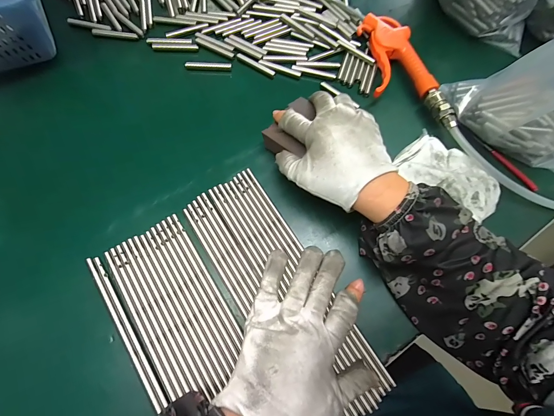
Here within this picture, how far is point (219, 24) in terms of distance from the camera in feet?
1.313

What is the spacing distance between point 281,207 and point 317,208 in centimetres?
3.9

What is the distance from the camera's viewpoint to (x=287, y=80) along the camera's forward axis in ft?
1.224

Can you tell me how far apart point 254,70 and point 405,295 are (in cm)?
32.0

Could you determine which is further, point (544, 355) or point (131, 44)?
point (131, 44)

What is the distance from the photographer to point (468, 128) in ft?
1.122

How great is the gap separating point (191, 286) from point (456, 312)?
23.7 centimetres

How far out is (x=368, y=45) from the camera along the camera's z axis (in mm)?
393

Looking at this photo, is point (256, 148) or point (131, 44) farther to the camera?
point (131, 44)

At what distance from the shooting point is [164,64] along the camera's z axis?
0.383 metres

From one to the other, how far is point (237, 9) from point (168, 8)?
0.098 m

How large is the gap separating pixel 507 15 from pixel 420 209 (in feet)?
1.130

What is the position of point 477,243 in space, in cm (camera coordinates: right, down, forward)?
(16.9, 3.0, 23.8)

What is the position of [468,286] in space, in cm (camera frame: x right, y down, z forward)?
(15.9, 6.5, 23.5)

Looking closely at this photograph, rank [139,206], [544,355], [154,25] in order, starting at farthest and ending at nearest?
1. [154,25]
2. [139,206]
3. [544,355]

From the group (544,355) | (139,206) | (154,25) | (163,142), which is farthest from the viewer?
(154,25)

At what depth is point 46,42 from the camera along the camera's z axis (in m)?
0.354

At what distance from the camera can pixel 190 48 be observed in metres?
0.388

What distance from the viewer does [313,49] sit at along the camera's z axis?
39.5 cm

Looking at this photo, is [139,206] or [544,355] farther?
[139,206]

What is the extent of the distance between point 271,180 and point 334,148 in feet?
0.299

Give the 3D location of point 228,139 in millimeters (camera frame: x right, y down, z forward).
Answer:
(-57, -82, 348)

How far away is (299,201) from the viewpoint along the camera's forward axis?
0.319 m
